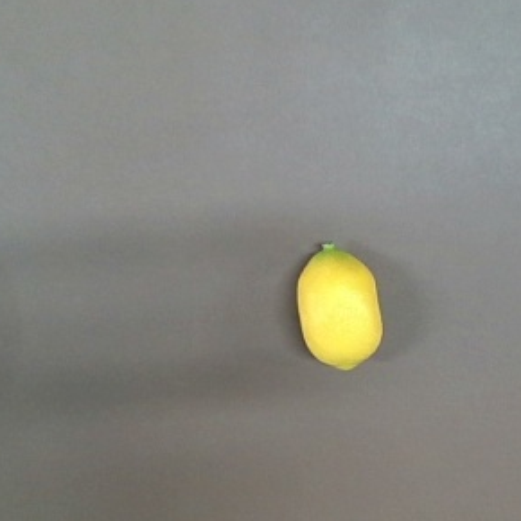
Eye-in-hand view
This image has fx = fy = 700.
### Measuring x from the photo's centre, increasing to the right, is the lemon's horizontal error negative or positive?
1. negative
2. positive
2

### Which side of the frame should the arm head for if it wants to avoid the lemon: right or left?
1. right
2. left
2

